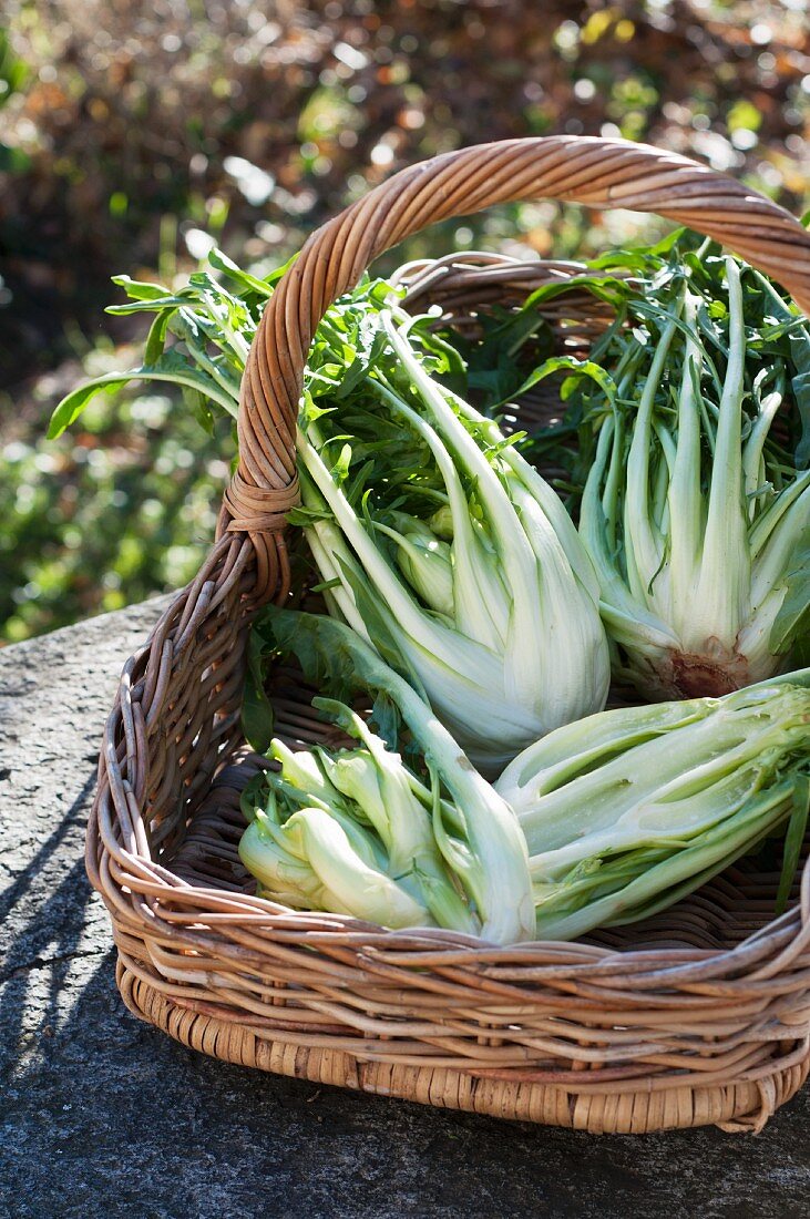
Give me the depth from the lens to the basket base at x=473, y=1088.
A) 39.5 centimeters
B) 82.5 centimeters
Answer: B
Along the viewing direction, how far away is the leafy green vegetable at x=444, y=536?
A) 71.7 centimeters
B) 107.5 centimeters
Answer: B
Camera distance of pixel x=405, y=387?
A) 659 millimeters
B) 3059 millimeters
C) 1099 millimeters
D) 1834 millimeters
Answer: C
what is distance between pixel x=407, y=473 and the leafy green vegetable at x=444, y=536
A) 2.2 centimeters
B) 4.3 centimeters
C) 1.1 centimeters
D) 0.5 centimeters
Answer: B
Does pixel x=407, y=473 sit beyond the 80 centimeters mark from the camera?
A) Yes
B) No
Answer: A
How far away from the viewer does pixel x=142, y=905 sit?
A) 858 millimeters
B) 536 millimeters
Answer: A
